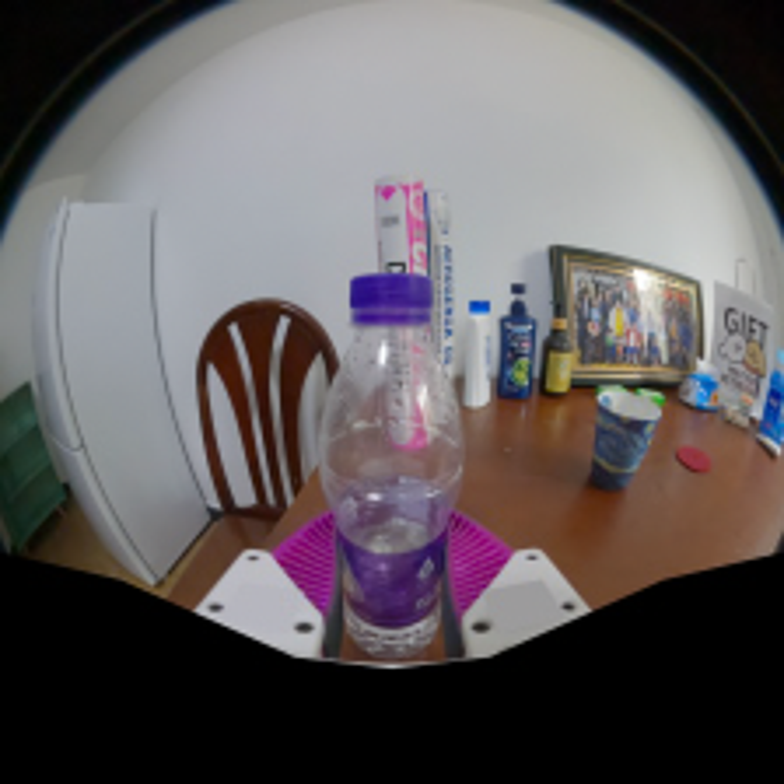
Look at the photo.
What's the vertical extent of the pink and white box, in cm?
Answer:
36.9
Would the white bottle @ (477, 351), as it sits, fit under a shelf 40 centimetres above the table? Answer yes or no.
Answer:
Yes.
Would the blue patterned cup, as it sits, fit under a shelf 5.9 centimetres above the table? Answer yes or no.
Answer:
No.
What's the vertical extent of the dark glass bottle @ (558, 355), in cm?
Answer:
16.0
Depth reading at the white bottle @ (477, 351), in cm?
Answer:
54.4
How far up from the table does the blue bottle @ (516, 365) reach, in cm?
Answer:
17.2
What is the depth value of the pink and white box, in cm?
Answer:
33.1
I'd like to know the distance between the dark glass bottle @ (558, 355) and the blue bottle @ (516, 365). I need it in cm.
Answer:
10.0
